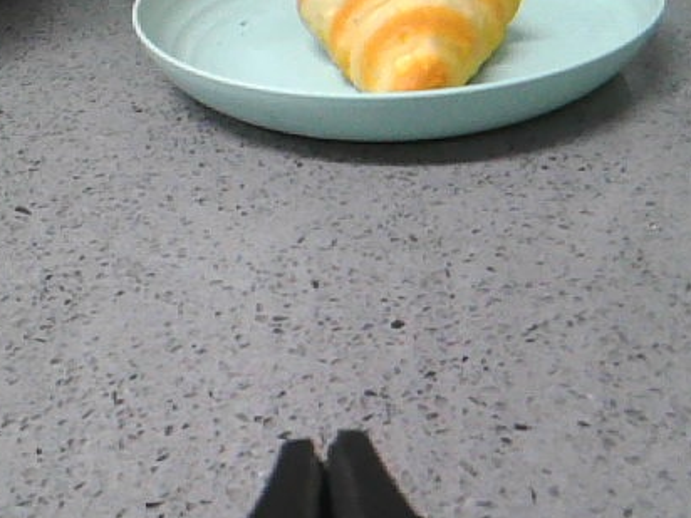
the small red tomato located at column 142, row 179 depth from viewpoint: not in view
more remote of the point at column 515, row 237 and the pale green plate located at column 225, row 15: the pale green plate located at column 225, row 15
